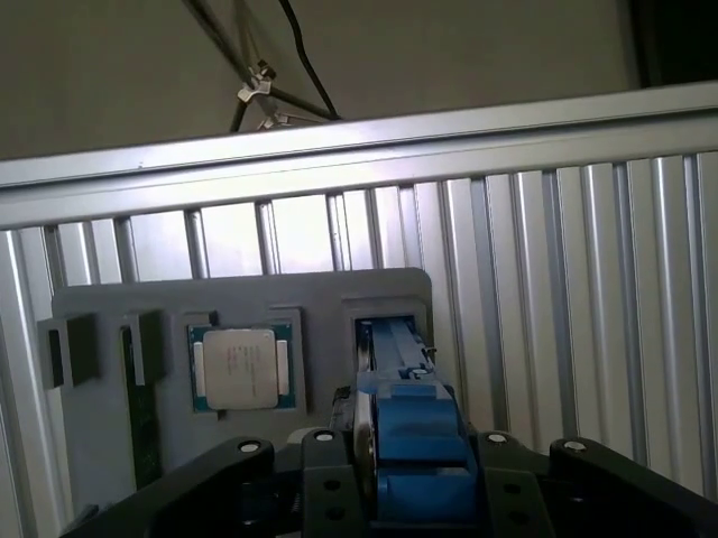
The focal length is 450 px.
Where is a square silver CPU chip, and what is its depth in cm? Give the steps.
Location: (240, 355)
Opposite edges: (241, 330), (241, 409)
Apparent size = 409 - 330 = 79 px
True size ≈ 4.1 cm
Distance from the camera = focal length × true size / apparent size = 450 × 4.1 / 79 = 23.4 cm
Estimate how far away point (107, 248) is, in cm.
24.3
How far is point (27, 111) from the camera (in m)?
1.056
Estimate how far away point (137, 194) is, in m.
0.242
